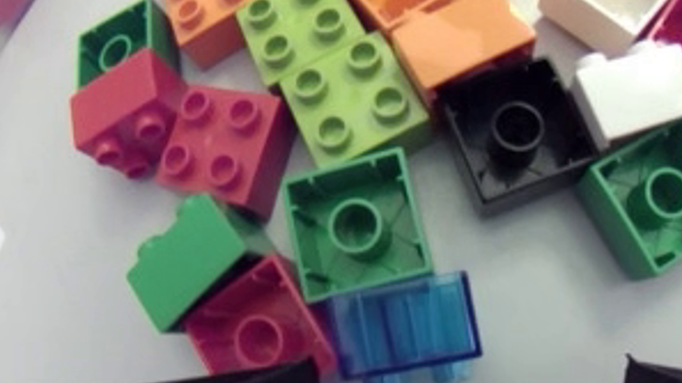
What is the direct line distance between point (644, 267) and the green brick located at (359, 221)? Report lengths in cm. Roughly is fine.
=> around 7 cm
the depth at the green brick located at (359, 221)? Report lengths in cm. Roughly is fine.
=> around 13 cm
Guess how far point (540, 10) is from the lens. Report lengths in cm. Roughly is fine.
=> around 14 cm
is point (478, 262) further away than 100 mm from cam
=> yes
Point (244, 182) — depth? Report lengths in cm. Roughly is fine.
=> around 14 cm
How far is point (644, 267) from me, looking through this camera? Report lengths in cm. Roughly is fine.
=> around 11 cm
